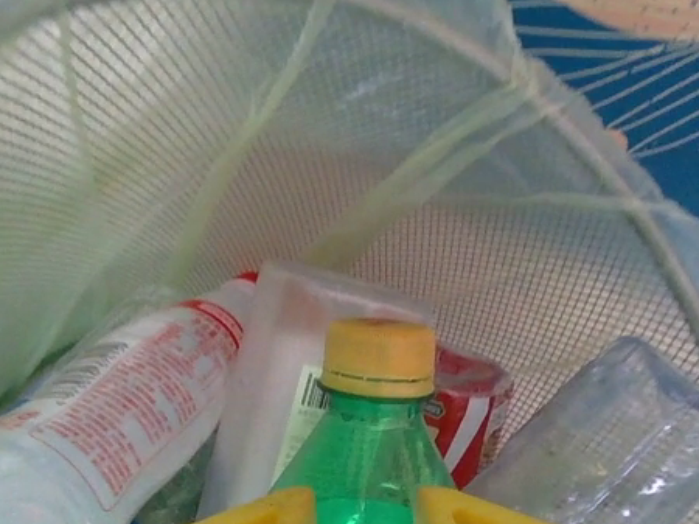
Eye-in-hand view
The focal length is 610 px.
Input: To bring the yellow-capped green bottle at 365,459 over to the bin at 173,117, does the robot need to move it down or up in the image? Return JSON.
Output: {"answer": "up"}
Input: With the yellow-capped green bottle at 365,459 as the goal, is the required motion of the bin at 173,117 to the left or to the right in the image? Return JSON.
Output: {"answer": "right"}
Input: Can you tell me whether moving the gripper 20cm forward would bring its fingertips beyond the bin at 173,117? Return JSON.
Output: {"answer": true}
